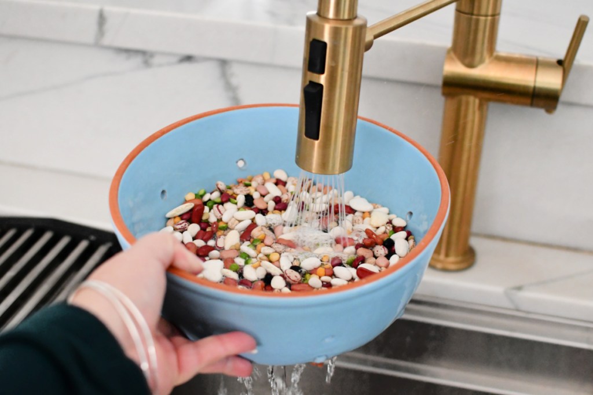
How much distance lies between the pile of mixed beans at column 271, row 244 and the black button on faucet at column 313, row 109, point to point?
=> 16.0 cm
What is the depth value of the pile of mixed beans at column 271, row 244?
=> 73.3 cm
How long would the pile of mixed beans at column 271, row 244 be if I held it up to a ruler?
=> 19.3 cm
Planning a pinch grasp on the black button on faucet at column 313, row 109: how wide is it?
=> 1.0 cm
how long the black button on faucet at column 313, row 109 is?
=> 3.7 cm
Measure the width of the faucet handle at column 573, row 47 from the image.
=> 0.8 cm
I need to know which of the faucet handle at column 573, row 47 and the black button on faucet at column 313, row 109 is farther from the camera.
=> the faucet handle
